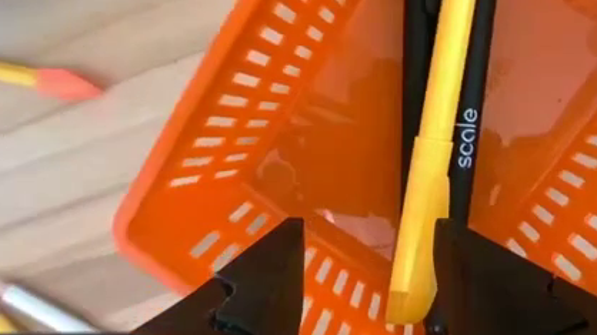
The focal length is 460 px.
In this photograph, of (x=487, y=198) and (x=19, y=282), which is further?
(x=19, y=282)

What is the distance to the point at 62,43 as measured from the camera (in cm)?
18.6

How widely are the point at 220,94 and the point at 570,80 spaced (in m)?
0.111

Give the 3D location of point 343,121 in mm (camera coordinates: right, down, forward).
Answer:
(16, -16, 162)

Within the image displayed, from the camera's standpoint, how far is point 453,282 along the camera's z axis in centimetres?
9.2

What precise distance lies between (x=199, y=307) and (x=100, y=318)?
158 mm

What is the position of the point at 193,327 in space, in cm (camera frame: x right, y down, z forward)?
(-1.3, 2.0, 6.0)

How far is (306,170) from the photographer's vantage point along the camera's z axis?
0.168m

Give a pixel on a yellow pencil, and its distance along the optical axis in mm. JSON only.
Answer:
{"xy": [439, 124], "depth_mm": 131}

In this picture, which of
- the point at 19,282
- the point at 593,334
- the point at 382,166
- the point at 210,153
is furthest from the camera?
the point at 19,282

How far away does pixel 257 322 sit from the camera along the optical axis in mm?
63

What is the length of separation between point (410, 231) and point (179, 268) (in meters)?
0.067

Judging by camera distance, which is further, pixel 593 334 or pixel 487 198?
pixel 487 198

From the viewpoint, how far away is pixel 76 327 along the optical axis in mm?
200

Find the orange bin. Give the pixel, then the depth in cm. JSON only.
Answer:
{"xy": [304, 83], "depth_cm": 15.9}

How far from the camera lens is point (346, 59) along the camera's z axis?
0.157 meters

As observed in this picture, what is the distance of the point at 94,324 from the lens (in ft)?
0.664

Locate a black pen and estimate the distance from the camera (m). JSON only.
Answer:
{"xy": [474, 111], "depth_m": 0.134}

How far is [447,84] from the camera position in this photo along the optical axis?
0.129 metres

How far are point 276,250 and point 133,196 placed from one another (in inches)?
2.09
